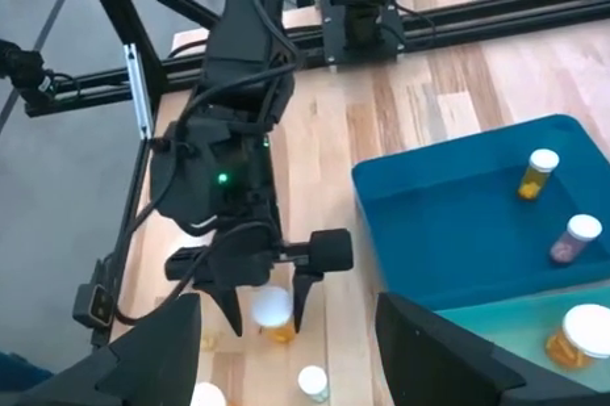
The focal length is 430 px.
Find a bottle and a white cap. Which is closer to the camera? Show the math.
Bottle: pixel (544, 159), depth ≈ 46.3 cm
White cap: pixel (597, 330), depth ≈ 36.1 cm
Depths: 36.1 < 46.3
Answer: white cap
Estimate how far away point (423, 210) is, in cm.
53.7
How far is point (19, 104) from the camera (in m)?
2.519
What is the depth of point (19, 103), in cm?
252.8
